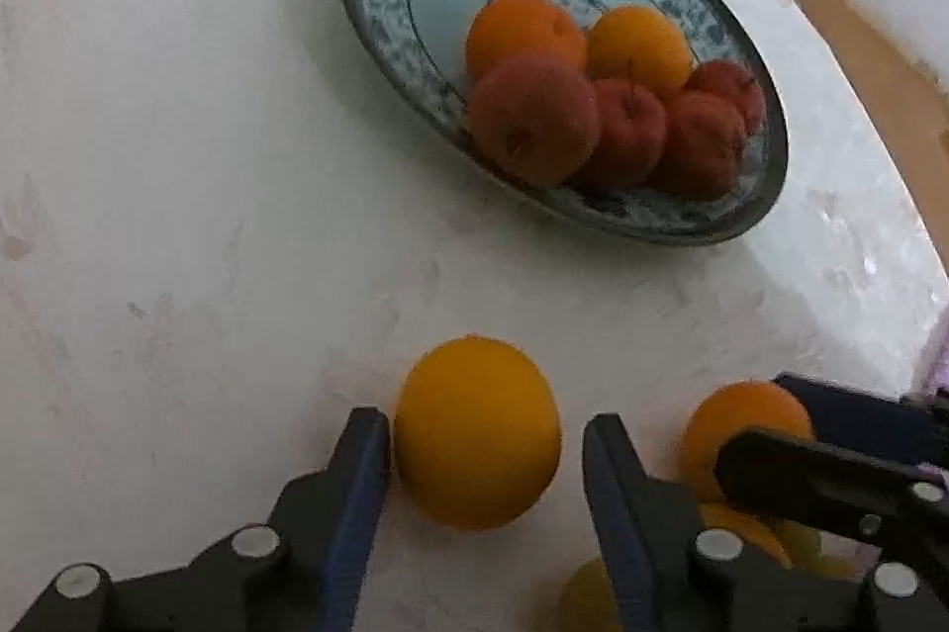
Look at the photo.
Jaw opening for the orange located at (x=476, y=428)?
3.2 cm

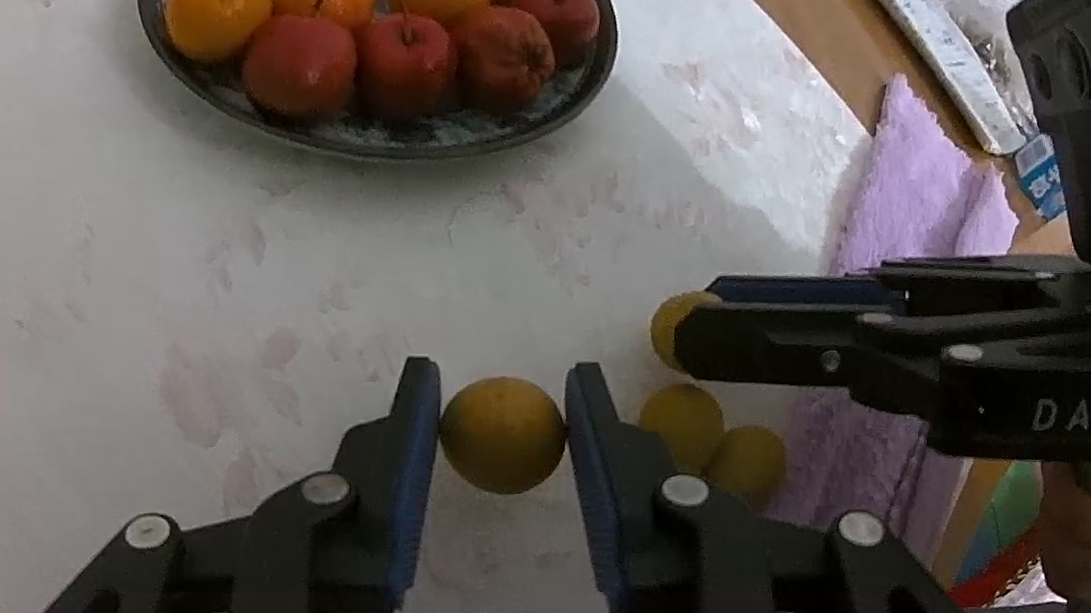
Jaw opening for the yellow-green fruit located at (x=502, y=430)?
2.5 cm

